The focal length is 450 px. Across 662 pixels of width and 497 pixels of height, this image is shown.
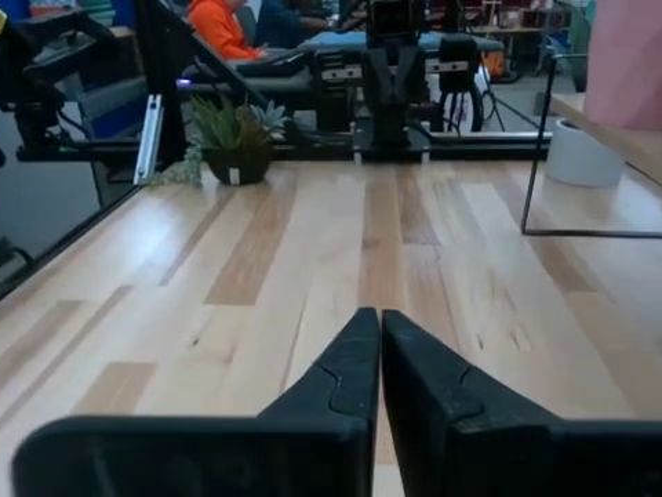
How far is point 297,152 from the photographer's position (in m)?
0.718

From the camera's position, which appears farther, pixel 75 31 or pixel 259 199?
pixel 75 31

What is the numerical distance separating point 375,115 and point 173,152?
0.330 meters

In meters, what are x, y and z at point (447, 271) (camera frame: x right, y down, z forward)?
(0.106, 0.021, 0.405)

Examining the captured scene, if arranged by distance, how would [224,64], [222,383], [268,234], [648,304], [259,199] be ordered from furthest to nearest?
[224,64] → [259,199] → [268,234] → [648,304] → [222,383]

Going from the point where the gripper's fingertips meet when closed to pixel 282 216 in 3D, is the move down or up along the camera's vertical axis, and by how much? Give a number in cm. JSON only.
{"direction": "up", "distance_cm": 5.8}

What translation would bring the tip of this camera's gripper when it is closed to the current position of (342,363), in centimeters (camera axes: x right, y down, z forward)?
(-1.0, 0.0, -3.5)

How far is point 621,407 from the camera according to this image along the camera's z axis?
0.260 meters

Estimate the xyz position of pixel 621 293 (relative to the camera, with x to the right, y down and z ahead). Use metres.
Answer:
(0.237, 0.037, 0.360)

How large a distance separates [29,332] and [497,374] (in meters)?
0.355

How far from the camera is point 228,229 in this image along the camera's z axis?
0.505 meters

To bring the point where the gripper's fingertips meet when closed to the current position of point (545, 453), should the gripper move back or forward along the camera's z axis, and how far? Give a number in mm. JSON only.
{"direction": "back", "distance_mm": 73}

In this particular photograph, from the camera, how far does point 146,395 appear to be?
0.290 metres

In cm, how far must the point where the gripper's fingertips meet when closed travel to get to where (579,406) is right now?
21.9

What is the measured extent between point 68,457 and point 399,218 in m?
0.492

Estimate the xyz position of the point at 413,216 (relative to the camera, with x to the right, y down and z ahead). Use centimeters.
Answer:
(9.5, -3.7, 52.0)

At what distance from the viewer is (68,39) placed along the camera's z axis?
75.2 cm

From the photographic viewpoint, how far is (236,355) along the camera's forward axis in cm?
31.9

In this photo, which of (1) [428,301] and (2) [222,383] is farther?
(1) [428,301]

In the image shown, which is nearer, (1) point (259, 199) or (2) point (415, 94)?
(2) point (415, 94)

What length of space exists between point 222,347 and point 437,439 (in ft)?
0.934

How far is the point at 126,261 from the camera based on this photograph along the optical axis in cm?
44.9

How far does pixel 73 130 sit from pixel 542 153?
78.4 centimetres

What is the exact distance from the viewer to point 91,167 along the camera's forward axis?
2.535ft

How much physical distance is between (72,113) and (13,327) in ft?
1.786

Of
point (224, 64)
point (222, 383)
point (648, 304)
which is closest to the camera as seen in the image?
point (222, 383)

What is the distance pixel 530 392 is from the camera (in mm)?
274
